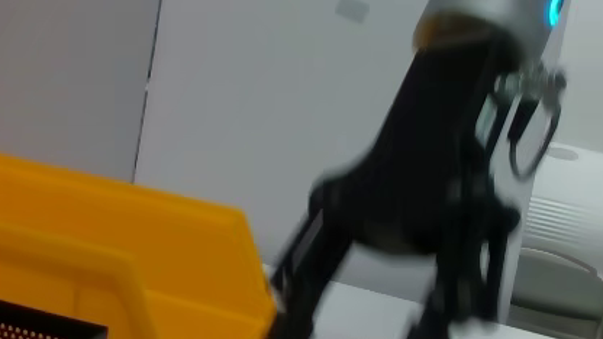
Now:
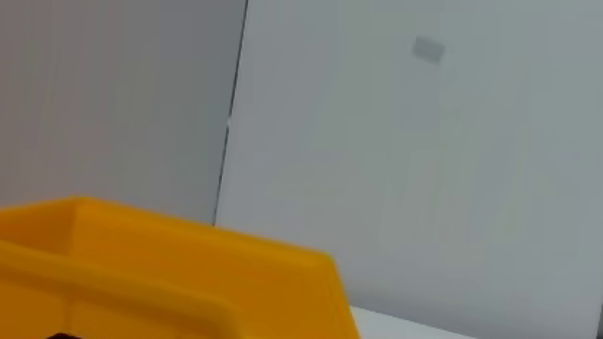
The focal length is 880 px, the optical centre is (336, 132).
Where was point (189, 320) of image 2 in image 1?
[87, 275]
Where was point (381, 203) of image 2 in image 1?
[303, 164]
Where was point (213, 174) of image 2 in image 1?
[132, 133]
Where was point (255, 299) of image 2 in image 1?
[164, 256]
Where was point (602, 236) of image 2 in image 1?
[518, 197]
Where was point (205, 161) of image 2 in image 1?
[122, 120]
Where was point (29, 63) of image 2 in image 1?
out of view
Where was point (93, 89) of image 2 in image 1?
out of view
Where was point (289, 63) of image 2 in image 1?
[210, 20]
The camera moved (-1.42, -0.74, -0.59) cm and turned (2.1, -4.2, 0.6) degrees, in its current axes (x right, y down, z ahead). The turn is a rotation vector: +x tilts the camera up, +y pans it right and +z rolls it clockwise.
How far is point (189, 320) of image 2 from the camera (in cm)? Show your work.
Same point in image 1: (87, 275)
Lens distortion: small
Corrected for the turn = (87, 275) rotated by (-2.1, 4.2, -0.6) degrees = (156, 308)
Shift in x = 156 - 189 = -33 px
Pixels from centre = 156 - 336 = -180 px
Depth = (focal length * move right - pixels from centre * move ahead) / shift = (880 * (-1.42) - (-180) * (-0.59)) / (-33) = (-1249.6 - 106.2) / (-33) = -1355.8 / (-33) = 41.1 cm
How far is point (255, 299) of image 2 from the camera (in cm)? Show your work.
Same point in image 1: (164, 256)
Lens distortion: small
Corrected for the turn = (164, 256) rotated by (-2.1, 4.2, -0.6) degrees = (231, 289)
Shift in x = 231 - 255 = -24 px
Pixels from centre = 231 - 336 = -105 px
Depth = (focal length * move right - pixels from centre * move ahead) / shift = (880 * (-1.42) - (-105) * (-0.59)) / (-24) = (-1249.6 - 61.95) / (-24) = -1311.55 / (-24) = 54.6 cm
